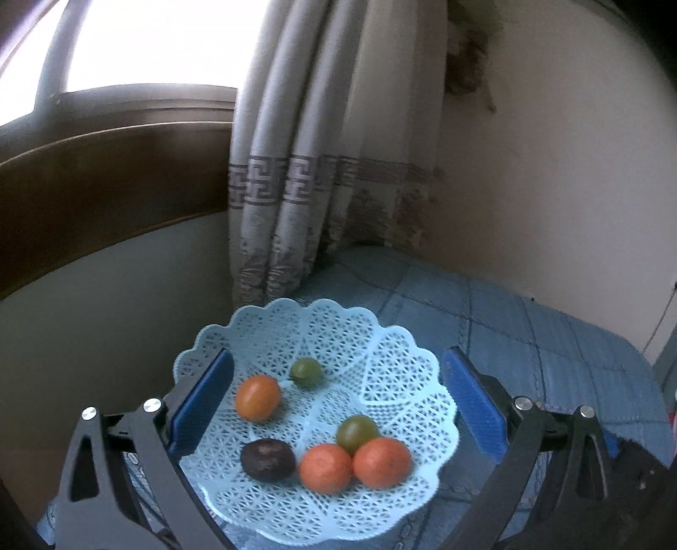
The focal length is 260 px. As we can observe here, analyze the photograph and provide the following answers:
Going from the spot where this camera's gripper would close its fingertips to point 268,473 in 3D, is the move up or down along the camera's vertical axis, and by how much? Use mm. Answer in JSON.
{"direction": "down", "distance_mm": 94}

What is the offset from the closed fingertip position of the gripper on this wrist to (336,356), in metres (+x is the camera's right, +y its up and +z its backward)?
(0.000, -0.044, -0.123)

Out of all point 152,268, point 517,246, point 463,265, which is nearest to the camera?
point 152,268

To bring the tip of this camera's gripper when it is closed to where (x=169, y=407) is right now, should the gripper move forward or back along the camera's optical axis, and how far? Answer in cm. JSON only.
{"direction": "back", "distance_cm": 6.8}

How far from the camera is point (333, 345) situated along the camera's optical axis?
0.257 meters

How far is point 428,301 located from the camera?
38.2 cm

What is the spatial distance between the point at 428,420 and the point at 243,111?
12.88 inches

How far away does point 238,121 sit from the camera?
216mm

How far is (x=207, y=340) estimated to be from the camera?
0.654 ft

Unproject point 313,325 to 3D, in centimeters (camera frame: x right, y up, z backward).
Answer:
(-2.2, -4.7, -26.0)

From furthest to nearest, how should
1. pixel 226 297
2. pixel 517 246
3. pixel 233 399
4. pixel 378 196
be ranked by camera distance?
1. pixel 517 246
2. pixel 378 196
3. pixel 226 297
4. pixel 233 399

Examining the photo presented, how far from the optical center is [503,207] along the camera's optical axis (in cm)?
91.2

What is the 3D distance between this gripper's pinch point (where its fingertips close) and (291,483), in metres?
0.119

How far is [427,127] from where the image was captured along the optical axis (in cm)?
60.1

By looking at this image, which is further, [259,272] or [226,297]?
[226,297]

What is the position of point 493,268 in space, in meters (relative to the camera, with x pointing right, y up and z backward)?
(0.709, 0.042, -1.022)

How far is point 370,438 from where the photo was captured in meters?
0.164

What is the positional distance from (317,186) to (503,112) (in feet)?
3.317

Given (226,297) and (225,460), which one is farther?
(226,297)

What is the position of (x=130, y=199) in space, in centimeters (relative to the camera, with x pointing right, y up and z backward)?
(-20.5, 7.8, -19.1)

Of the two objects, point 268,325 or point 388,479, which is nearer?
point 388,479

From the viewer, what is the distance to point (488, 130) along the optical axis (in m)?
0.818

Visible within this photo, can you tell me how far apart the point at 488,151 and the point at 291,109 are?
1.003m

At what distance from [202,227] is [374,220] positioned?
1.291 ft

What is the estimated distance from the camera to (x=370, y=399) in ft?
0.731

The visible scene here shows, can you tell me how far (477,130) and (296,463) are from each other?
1190 millimetres

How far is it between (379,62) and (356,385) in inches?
21.74
